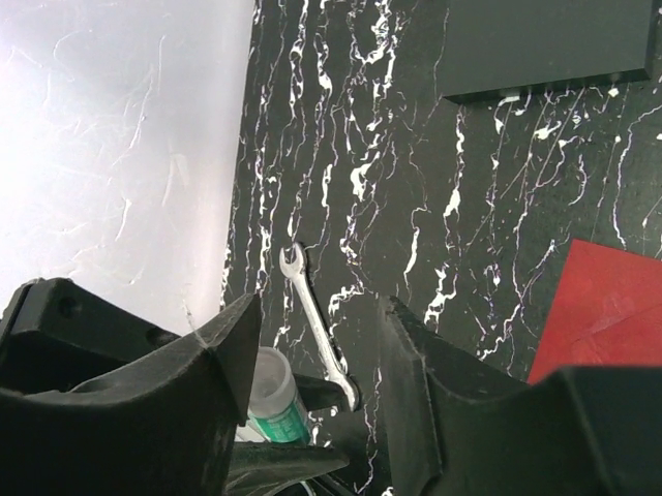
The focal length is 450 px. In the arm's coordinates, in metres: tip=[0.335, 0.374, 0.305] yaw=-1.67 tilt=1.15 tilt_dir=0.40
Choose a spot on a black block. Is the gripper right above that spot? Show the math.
Black block: pixel (527, 45)
Going straight down, the gripper lands at: (589, 288)
Gap right in the picture ~ -0.032 m
Gap up in the picture ~ 0.196 m
Picture right, in the arm's axes = (cos(yaw), sin(yaw)) = (cos(-1.67), sin(-1.67)) = (-0.099, -0.995)
Picture up, in the arm's axes = (-sin(yaw), cos(yaw)) = (0.995, -0.099)
Move = gap right * picture right + gap up * picture up = -0.032 * (-0.099, -0.995) + 0.196 * (0.995, -0.099) = (0.198, 0.012) m
New position = tip + move = (0.335, 0.374) + (0.198, 0.012) = (0.533, 0.386) m
Length of the move = sqrt(0.198**2 + 0.012**2) = 0.198 m
Lined up (within 0.02 m)? 0.198 >= 0.02, so no
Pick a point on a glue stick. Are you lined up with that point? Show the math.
Glue stick: pixel (276, 410)
Going straight down, the gripper lands at: (589, 288)
Gap right in the picture ~ -0.007 m
Gap up in the picture ~ -0.034 m
Picture right, in the arm's axes = (cos(yaw), sin(yaw)) = (cos(-1.67), sin(-1.67)) = (-0.099, -0.995)
Picture up, in the arm's axes = (-sin(yaw), cos(yaw)) = (0.995, -0.099)
Move = gap right * picture right + gap up * picture up = -0.007 * (-0.099, -0.995) + (-0.034) * (0.995, -0.099) = (-0.033, 0.010) m
New position = tip + move = (0.335, 0.374) + (-0.033, 0.010) = (0.302, 0.384) m
Length of the move = sqrt((-0.033)**2 + 0.010**2) = 0.034 m
Lined up (within 0.02 m)? 0.034 >= 0.02, so no
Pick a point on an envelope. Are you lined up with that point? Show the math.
Envelope: pixel (641, 312)
Going straight down, the gripper lands at: (589, 288)
Gap right in the picture ~ 0.034 m
Gap up in the picture ~ -0.017 m
Picture right, in the arm's axes = (cos(yaw), sin(yaw)) = (cos(-1.67), sin(-1.67)) = (-0.099, -0.995)
Picture up, in the arm's axes = (-sin(yaw), cos(yaw)) = (0.995, -0.099)
Move = gap right * picture right + gap up * picture up = 0.034 * (-0.099, -0.995) + (-0.017) * (0.995, -0.099) = (-0.020, -0.032) m
New position = tip + move = (0.335, 0.374) + (-0.020, -0.032) = (0.315, 0.342) m
Length of the move = sqrt((-0.020)**2 + (-0.032)**2) = 0.038 m
Lined up (within 0.02 m)? 0.038 >= 0.02, so no
